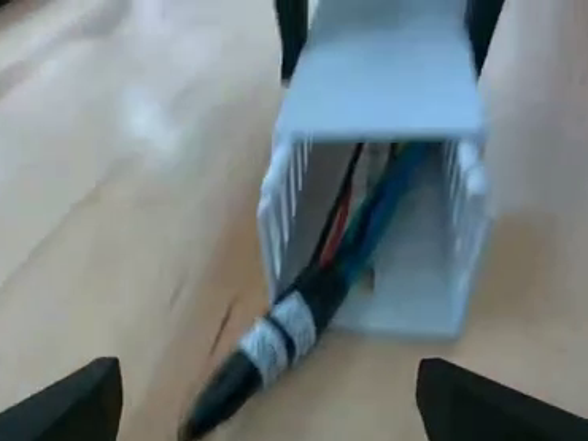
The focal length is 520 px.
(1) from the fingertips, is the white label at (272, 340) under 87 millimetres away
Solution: yes
